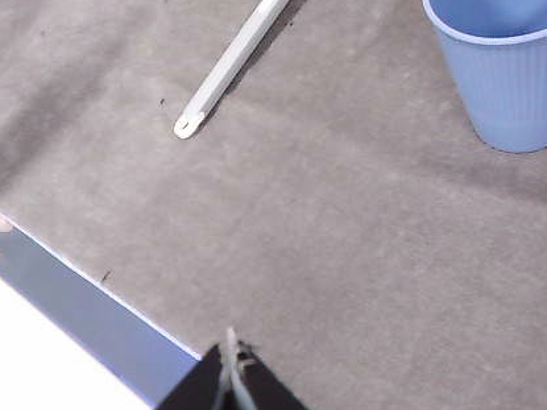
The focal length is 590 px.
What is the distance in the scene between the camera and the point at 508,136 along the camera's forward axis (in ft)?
1.121

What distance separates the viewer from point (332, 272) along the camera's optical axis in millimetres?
365

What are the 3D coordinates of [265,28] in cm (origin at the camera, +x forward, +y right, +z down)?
(48.7, -0.7, -14.1)

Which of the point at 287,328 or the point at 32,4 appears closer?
the point at 287,328

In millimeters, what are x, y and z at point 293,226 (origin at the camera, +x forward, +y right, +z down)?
(392, 13, 14)

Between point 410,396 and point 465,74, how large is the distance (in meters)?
0.167

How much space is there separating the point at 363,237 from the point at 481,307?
3.14 inches

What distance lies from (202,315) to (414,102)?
0.648 feet

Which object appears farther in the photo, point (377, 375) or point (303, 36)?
point (303, 36)

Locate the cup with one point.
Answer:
[523,37]

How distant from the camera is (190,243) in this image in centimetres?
41.5

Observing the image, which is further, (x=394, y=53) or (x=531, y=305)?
(x=394, y=53)

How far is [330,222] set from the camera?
0.383m

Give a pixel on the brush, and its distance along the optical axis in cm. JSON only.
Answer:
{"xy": [253, 37], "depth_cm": 48.2}

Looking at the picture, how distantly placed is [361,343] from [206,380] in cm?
24.2

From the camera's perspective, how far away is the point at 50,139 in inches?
20.67

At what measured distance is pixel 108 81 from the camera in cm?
53.4

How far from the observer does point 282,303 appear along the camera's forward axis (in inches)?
14.44

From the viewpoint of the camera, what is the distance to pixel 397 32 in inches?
17.23
